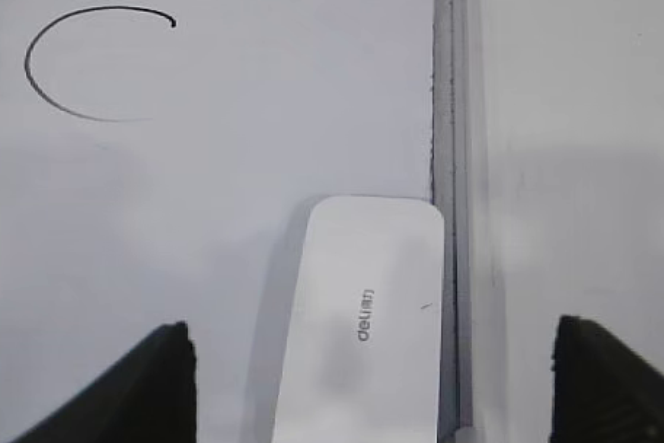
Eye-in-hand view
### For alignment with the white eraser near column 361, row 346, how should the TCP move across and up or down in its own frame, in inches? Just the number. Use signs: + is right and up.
(-0.1, -3.5)

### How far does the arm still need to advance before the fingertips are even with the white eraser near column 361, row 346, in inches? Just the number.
5.3

